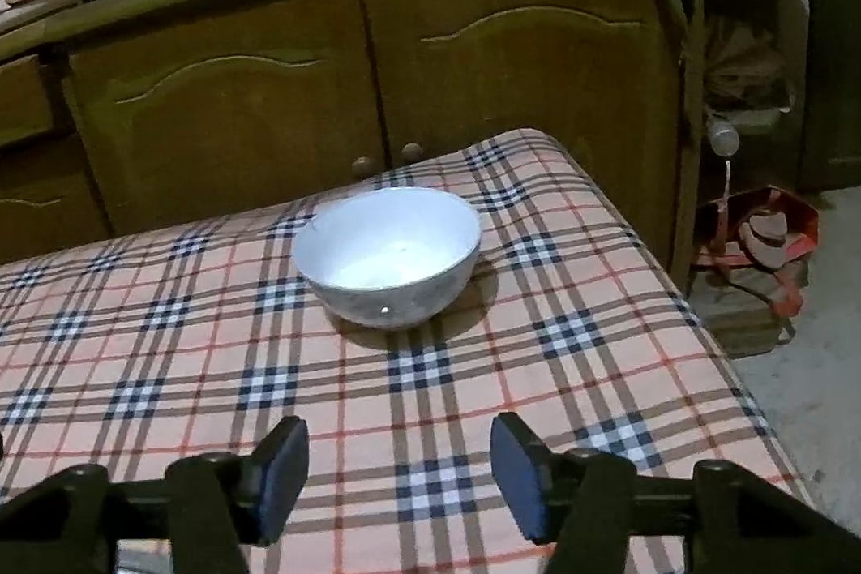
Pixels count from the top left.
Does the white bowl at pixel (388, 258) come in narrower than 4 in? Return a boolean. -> false
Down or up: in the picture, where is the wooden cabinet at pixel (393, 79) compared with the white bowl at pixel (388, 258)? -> up
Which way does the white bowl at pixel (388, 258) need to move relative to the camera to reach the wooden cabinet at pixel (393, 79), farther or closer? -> farther
